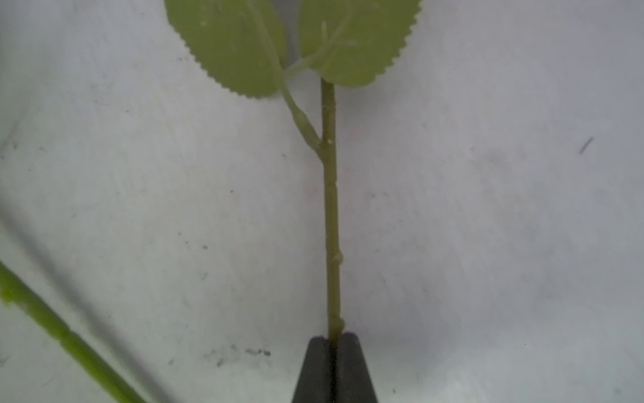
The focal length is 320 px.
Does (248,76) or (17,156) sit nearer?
(248,76)

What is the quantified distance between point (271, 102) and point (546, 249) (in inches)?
3.77

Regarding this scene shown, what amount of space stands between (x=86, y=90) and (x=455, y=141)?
12.3cm

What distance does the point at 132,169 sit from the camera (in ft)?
0.357

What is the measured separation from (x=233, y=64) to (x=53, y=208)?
8.0 cm

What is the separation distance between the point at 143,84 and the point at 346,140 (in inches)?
2.75

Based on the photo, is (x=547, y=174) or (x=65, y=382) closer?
(x=547, y=174)

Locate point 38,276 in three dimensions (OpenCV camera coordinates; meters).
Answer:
(-0.096, 0.023, 0.115)

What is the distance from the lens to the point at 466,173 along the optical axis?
0.099m

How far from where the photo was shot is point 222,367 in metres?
0.112

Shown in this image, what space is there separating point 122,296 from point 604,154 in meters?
0.159

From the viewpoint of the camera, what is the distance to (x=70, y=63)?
10.8cm

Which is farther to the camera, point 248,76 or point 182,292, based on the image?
point 182,292

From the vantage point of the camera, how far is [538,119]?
0.314 feet

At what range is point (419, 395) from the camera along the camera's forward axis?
0.107 m

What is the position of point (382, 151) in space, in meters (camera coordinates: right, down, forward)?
(0.019, -0.015, 0.101)

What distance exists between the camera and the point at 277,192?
0.105 meters

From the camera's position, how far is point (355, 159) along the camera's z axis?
0.102 metres

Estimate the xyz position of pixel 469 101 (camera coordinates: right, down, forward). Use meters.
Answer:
(0.046, -0.029, 0.097)

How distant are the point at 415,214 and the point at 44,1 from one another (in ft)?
0.464

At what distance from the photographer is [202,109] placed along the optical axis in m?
0.105
